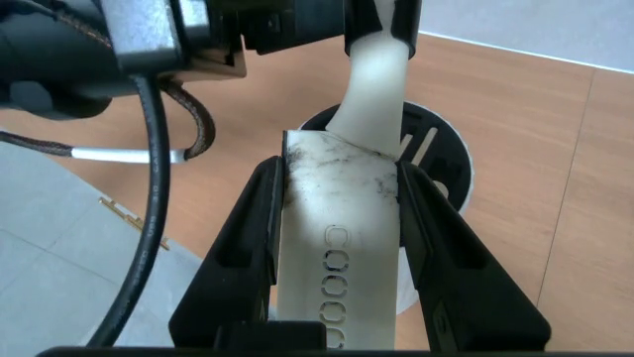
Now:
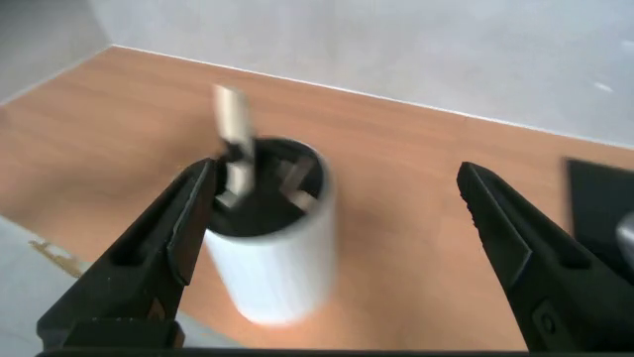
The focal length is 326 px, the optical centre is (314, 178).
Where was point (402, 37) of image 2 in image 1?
out of view
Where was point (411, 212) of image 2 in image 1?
[523, 193]
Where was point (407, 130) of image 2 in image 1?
[514, 87]
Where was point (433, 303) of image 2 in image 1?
[557, 313]
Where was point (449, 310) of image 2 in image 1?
[580, 325]
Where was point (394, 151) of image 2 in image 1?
[497, 113]
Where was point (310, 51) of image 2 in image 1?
out of view
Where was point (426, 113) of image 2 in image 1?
[541, 65]
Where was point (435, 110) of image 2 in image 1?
[554, 61]
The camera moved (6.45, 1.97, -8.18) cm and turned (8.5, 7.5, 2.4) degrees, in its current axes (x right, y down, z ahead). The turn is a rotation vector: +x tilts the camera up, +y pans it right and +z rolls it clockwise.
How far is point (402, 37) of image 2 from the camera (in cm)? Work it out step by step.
Match in image 1: out of view, so can't triangulate
Depth ≈ 63.3 cm
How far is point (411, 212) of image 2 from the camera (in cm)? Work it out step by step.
Match in image 1: (523, 193)
Lens distortion: small
With the camera's turn undone = (523, 193) rotated by (-8.5, -7.5, -2.4) degrees = (471, 232)
Disparity in x = 471 − 411 = 60 px
Pixels from centre = 471 − 314 = 157 px
Depth = (focal length × move right − pixels from centre × move ahead) ÷ disparity = (326 × 6.45 − 157 × (-8.18)) ÷ 60 = (2102.7 − (-1284.26)) ÷ 60 = 3386.96 ÷ 60 = 56.4 cm
